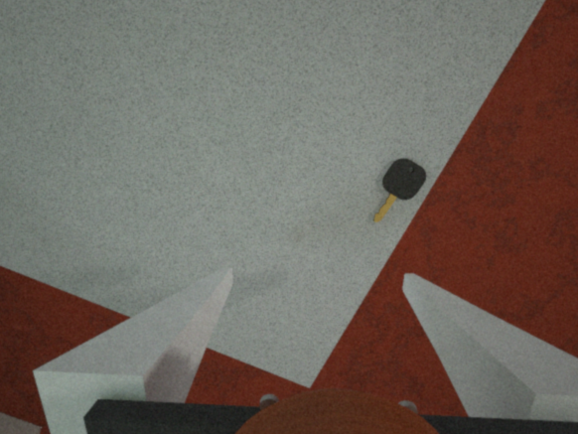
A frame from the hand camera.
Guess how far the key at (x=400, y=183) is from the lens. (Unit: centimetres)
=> 18.2
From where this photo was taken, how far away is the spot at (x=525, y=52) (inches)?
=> 28.9
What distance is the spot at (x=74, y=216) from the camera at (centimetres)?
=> 21.0
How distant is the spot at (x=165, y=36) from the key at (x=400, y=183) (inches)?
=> 7.2
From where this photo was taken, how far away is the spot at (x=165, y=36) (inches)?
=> 6.6
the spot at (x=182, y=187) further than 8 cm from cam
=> yes
